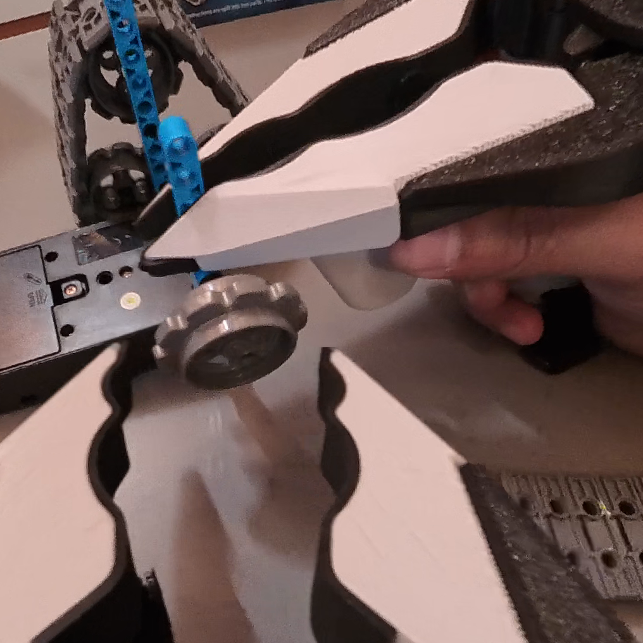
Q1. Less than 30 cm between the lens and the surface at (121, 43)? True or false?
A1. true

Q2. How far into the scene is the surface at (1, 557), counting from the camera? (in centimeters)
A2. approximately 6.2 cm

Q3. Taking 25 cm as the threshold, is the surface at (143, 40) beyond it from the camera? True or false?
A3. false

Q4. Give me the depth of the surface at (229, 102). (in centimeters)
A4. approximately 19.5 cm

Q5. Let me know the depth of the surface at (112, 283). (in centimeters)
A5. approximately 17.9 cm

